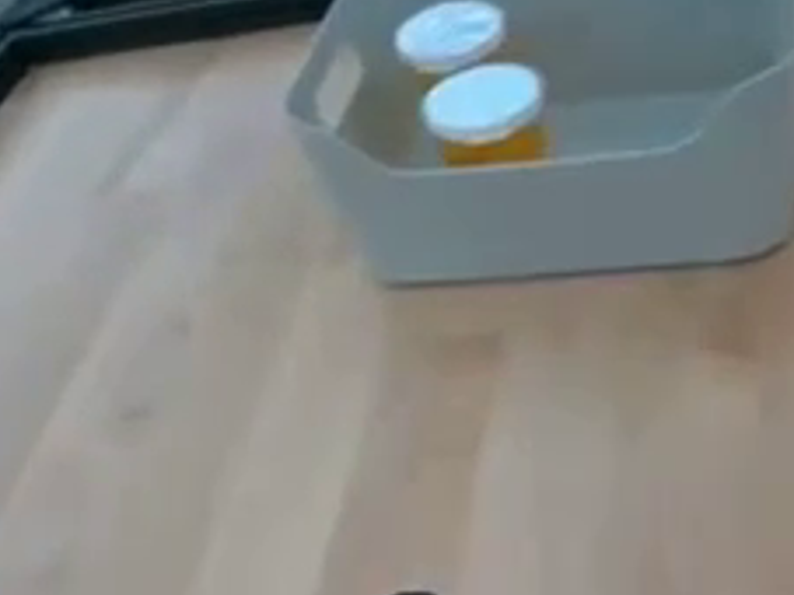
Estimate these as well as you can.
Can the hand, opened 5.9 cm, get around the small bottle located at (484,103)? Reply YES or NO.

YES

